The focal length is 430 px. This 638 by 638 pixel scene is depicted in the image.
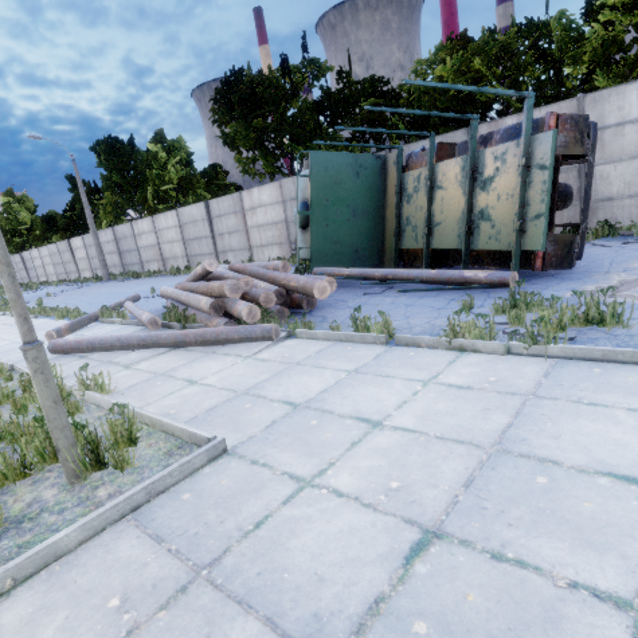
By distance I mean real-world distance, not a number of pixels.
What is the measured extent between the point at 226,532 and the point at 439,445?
5.82 ft

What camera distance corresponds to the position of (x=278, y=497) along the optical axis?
3137mm

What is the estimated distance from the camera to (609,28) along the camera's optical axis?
13.7m

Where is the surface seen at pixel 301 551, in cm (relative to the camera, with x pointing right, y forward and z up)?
(-11, 259, -142)

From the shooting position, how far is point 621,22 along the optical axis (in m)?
12.9

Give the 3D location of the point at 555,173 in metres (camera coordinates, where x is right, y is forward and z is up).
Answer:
(4.26, 8.11, 2.63)

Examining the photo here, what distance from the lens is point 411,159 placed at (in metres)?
11.9

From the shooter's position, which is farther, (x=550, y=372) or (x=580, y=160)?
(x=580, y=160)

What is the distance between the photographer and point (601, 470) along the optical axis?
2932 millimetres

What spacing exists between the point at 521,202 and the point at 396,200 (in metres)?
4.35

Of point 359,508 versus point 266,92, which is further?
point 266,92

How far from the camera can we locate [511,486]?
290 centimetres

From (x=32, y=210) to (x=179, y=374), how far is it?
55.8 meters

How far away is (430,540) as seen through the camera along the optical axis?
254cm

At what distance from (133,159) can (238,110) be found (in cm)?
1637

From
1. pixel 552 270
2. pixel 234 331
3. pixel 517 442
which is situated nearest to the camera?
pixel 517 442

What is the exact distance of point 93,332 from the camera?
439 inches

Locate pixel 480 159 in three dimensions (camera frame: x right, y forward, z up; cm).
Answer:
(329, 912, 329)

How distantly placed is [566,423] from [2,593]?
4173mm

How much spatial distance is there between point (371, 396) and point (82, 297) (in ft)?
70.3

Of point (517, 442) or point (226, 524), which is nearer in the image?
point (226, 524)

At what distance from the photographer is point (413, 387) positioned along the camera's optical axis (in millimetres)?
4650

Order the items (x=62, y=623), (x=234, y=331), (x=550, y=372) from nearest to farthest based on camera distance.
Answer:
(x=62, y=623) → (x=550, y=372) → (x=234, y=331)
